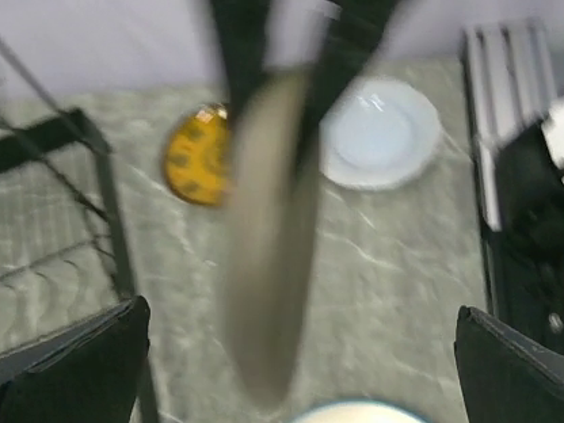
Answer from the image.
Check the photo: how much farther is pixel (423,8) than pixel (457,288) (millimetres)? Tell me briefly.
134 mm farther.
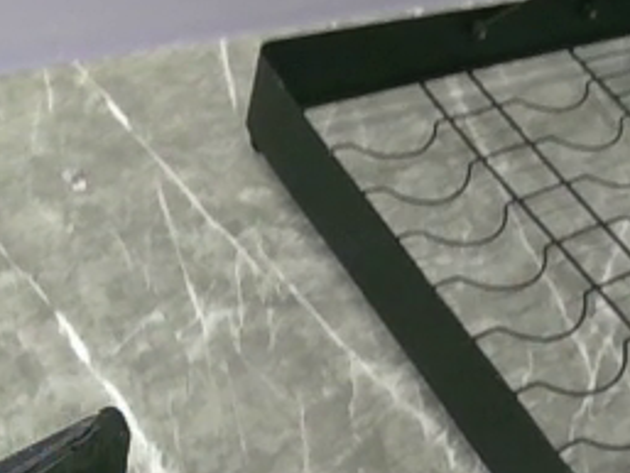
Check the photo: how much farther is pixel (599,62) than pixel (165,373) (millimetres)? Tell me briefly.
202 mm farther.
